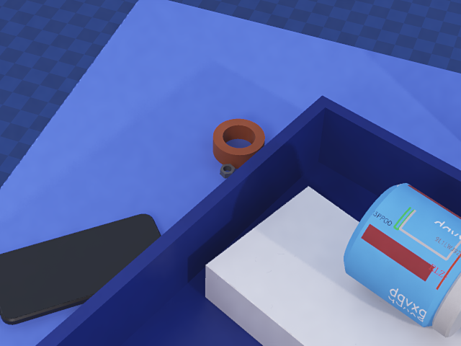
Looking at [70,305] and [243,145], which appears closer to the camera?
[70,305]

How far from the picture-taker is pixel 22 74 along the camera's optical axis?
2.20 metres

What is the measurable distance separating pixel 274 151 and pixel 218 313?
15.1 centimetres

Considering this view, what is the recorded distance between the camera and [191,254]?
0.82m

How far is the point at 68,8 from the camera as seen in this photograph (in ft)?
7.78

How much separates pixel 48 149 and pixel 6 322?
0.680 ft

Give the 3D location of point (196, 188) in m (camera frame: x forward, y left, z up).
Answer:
(0.926, 0.033, -0.015)

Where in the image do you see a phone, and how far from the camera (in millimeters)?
(69, 267), 847 millimeters

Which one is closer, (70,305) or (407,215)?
(407,215)

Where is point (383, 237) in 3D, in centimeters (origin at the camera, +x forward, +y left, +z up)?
(72.4, -11.4, -4.8)

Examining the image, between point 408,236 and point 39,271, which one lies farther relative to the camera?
point 39,271

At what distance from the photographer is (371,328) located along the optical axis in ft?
2.50

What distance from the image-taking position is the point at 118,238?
34.31 inches

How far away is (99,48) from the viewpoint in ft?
7.44

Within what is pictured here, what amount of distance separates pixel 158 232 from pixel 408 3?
1.69 meters

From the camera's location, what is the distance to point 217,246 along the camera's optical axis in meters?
0.86

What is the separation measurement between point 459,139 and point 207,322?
0.34 meters

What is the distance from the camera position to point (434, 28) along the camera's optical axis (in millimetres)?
2353
